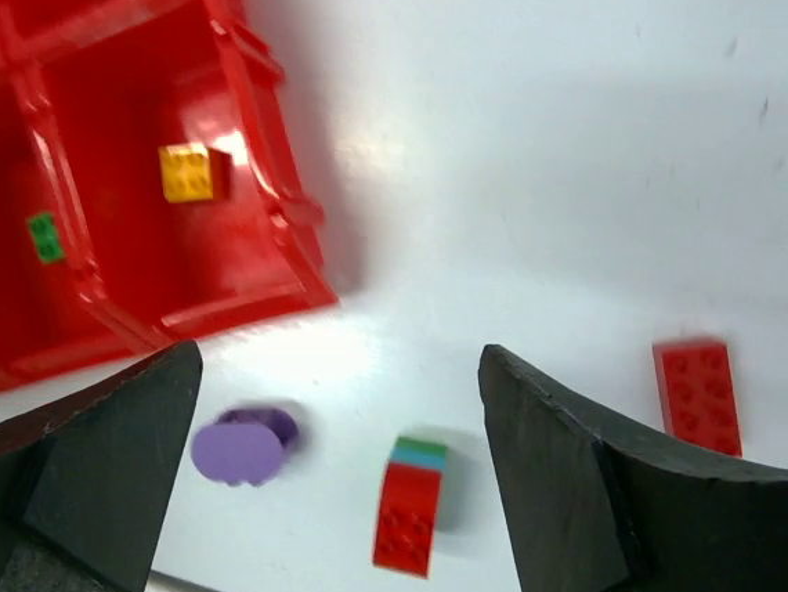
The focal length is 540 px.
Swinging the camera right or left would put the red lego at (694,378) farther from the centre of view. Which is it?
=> Left
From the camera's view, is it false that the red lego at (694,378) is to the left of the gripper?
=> Yes
